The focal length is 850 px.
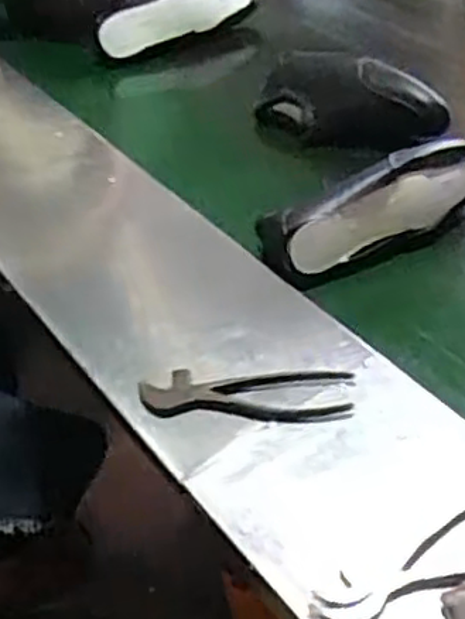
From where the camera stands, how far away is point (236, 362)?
2.703ft

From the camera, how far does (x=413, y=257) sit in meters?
0.959

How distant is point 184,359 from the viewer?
32.76 inches

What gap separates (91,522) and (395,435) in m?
0.568

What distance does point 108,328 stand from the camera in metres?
0.926

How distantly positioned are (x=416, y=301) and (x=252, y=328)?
0.184 meters

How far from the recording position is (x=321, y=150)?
1127 mm

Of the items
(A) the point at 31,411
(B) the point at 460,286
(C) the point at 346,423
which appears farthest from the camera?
(A) the point at 31,411

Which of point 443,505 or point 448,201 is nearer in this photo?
point 443,505

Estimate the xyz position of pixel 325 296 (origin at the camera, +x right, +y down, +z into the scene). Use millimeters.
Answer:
(100, -15, 906)

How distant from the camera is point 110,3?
1.484 m

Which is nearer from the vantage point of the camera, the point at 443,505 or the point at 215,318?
the point at 443,505

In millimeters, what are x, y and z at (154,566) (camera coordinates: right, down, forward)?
(-126, 425, 1449)

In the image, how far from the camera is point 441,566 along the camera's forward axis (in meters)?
0.645

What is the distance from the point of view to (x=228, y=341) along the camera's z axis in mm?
850

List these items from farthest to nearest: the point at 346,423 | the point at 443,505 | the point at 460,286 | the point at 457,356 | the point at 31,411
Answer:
the point at 31,411
the point at 460,286
the point at 457,356
the point at 346,423
the point at 443,505

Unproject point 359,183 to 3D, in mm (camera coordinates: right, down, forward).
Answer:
(138, -137, 909)

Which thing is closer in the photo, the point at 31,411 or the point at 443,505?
the point at 443,505

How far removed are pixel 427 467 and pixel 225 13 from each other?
3.272 feet

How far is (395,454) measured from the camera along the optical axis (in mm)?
721

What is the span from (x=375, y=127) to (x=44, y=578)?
0.889 meters

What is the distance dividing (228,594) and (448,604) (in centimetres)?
90.2

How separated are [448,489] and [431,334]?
0.209 metres
